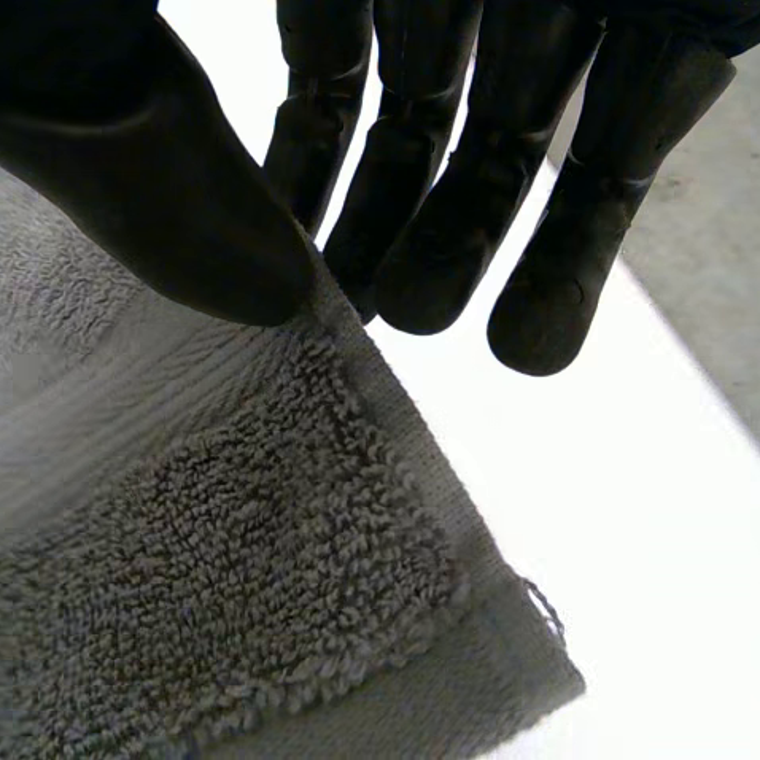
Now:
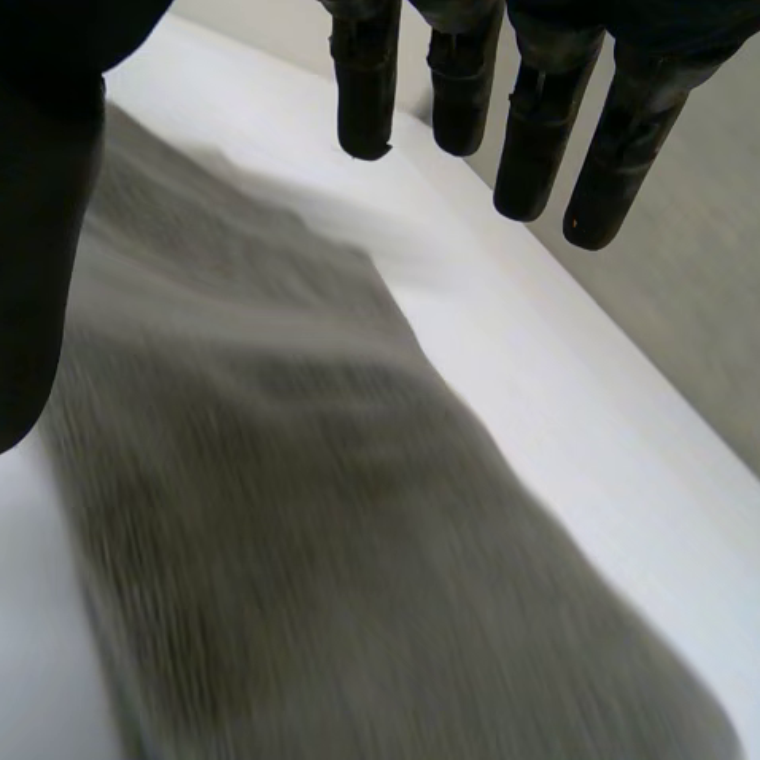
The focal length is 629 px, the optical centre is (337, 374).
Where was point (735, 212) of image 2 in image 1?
out of view
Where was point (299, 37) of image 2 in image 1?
out of view
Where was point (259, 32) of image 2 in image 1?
out of view
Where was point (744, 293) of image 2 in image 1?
out of view
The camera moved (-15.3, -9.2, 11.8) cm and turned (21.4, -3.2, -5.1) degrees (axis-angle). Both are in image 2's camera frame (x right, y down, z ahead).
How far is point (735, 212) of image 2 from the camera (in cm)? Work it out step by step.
Match in image 1: out of view, so can't triangulate
Estimated depth: about 59.7 cm
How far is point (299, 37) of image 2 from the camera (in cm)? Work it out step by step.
Match in image 1: out of view, so can't triangulate
Estimated depth: about 71.7 cm
